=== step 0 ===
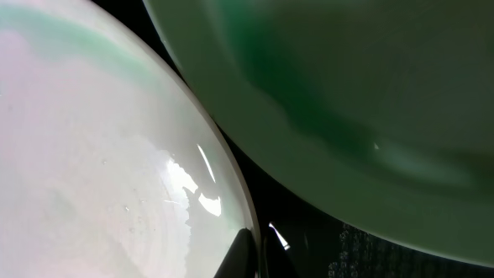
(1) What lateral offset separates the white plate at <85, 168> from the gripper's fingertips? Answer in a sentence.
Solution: Measured sideways from the fingers, the position of the white plate at <85, 168> is 62 mm to the left.
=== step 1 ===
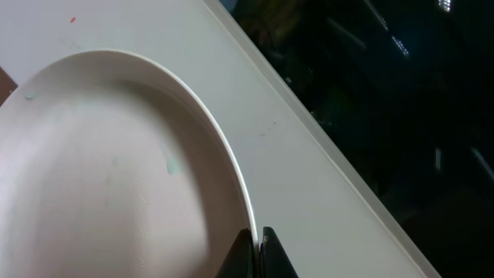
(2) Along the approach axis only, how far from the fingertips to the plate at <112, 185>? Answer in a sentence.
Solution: For the fingertips to be even with the plate at <112, 185>, the arm must advance 44 mm.
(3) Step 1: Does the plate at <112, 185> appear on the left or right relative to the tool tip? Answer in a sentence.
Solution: The lateral correction needed for the plate at <112, 185> is to the left.
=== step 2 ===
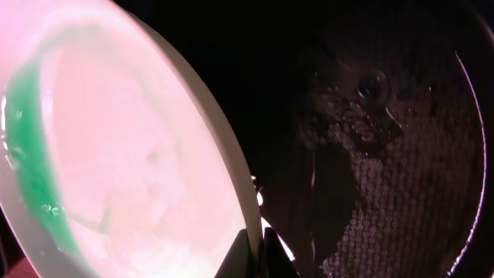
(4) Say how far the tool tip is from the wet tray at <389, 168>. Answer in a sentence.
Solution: The gap from the gripper tips to the wet tray at <389, 168> is around 122 mm.
